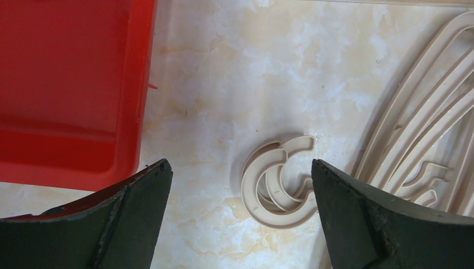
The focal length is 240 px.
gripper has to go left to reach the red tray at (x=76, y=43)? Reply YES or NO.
YES
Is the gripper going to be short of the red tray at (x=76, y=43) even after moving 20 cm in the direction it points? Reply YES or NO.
NO
